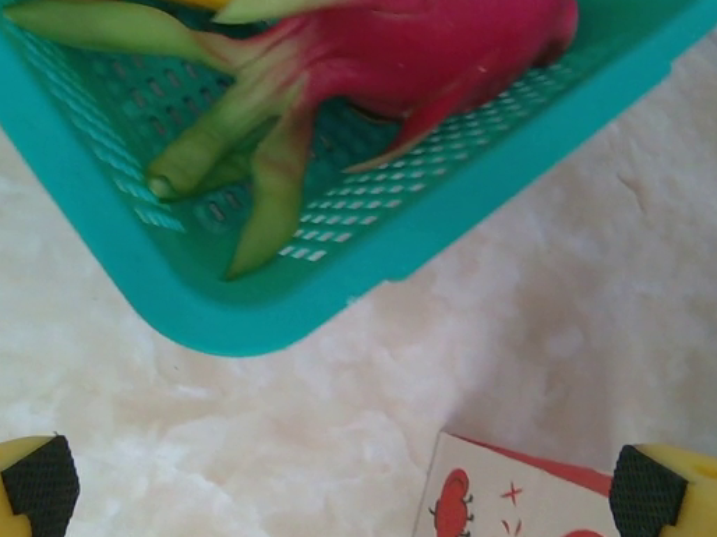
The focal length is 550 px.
Query: A person stands in front of the camera, facing it. Which of their hands, right or left, is nearer to the teal basket at (70,194)?
Result: Right
Query: If something struck the teal basket at (70,194) on its left as seen in the photo, would the teal basket at (70,194) move toward the edge or the middle of the frame?
Result: The middle
